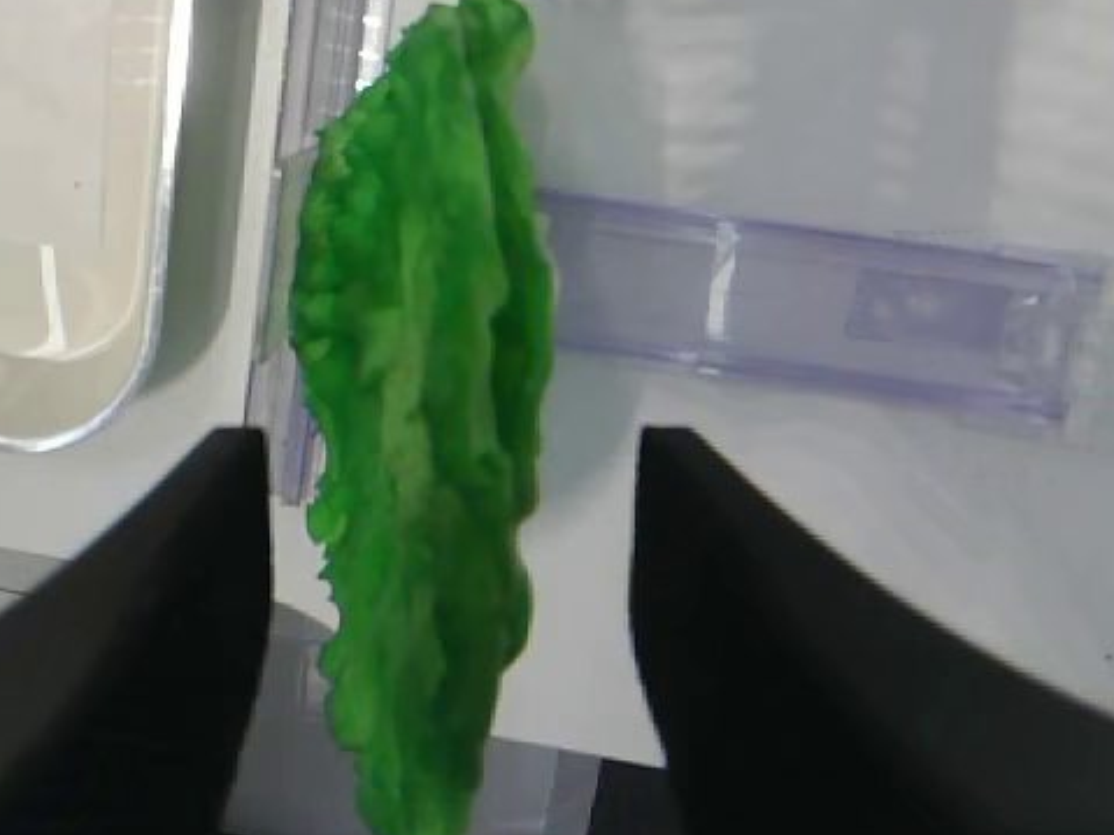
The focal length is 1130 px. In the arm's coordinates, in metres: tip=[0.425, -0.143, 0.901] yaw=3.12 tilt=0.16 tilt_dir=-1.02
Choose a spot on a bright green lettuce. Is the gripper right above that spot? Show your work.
Bright green lettuce: at (410, 424)
Going straight down, the gripper lands at: (471, 387)
Gap right in the image ~ -0.008 m
Gap up in the image ~ -0.007 m
Image right, in the arm's axes = (cos(yaw), sin(yaw)) = (cos(3.12), sin(3.12)) = (-1.000, 0.022)
Image up, in the arm's axes = (-sin(yaw), cos(yaw)) = (-0.022, -1.000)
Move = gap right * image right + gap up * image up = -0.008 * (-1.000, 0.022) + (-0.007) * (-0.022, -1.000) = (0.008, 0.007) m
Target = tip + move = (0.425, -0.143) + (0.008, 0.007) = (0.433, -0.136) m
Length of the move = sqrt(0.008**2 + 0.007**2) = 0.011 m
Lined up (within 0.02 m)? 0.011 < 0.02, so yes
